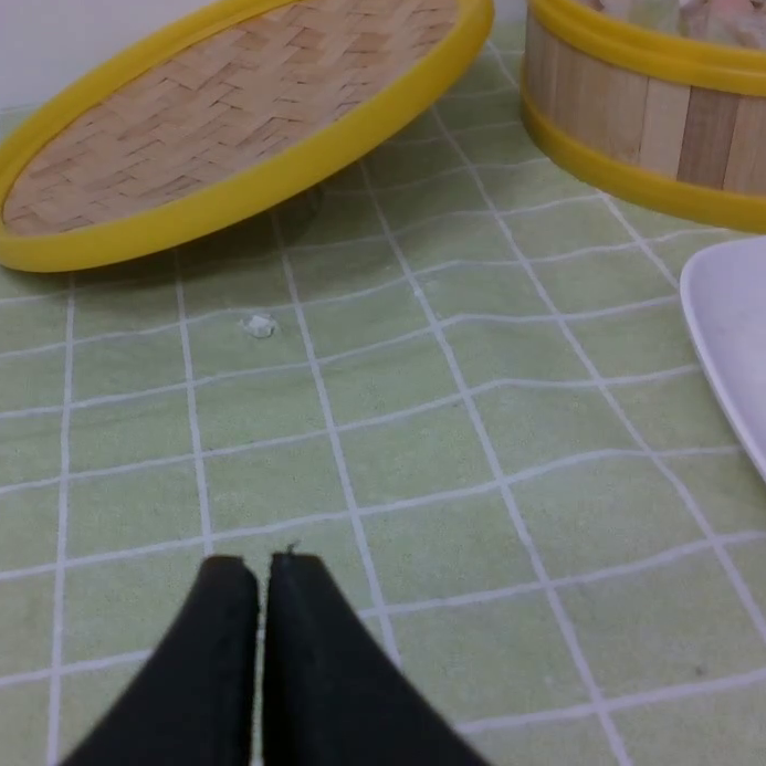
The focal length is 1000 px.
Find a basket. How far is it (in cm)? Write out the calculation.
Location: (758, 143)
Endpoints: (703, 221), (744, 49)
Span in the image = √((744 - 703)² + (221 - 49)²) = 177 px
Real span ≈ 7.0 cm
Distance = focal length · real span / span in the image = 1000 · 7.0 / 177 = 39.5 cm
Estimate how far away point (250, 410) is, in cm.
36.1
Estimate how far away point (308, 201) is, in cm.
47.0
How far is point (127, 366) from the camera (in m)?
0.391
